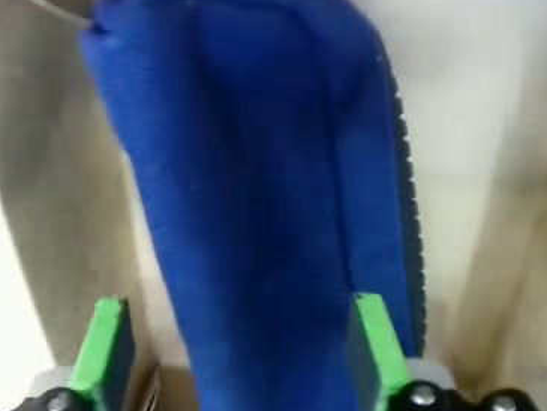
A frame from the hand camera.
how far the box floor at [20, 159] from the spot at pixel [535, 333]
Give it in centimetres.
They're about 20.5 cm apart.
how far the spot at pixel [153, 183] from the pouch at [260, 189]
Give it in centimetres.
They're about 3.4 cm apart.
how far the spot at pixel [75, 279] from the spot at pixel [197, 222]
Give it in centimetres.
They're about 8.4 cm apart.
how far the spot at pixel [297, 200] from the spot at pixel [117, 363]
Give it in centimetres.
They're about 6.9 cm apart.
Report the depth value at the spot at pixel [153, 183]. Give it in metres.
It's roughly 0.128 m from the lens.
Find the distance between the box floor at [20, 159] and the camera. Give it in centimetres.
It's roughly 15.1 cm from the lens.
